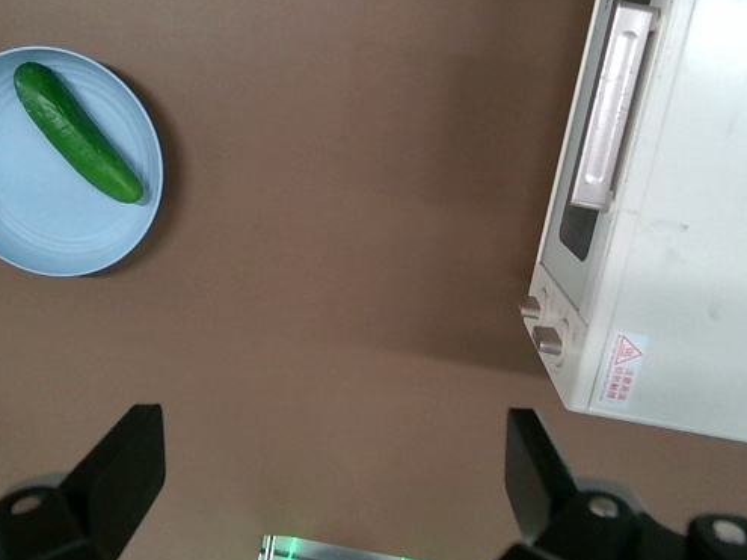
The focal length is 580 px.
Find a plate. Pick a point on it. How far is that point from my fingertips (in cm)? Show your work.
Where the fingertips would meet: at (346, 409), depth ≈ 15.5 cm
Plate: at (18, 196), depth ≈ 59.0 cm
Ahead = object depth − fingertip depth = 59.0 − 15.5 = 43.5 cm
Right of the fingertips ≈ -36.2 cm
Down from the fingertips ≈ -6.6 cm
Distance = √(ahead² + right² + down²) = √(43.5² + (-36.2)² + (-6.6)²) = 57.0 cm
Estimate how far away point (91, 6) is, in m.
0.560
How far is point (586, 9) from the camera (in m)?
0.544
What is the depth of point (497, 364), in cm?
61.7
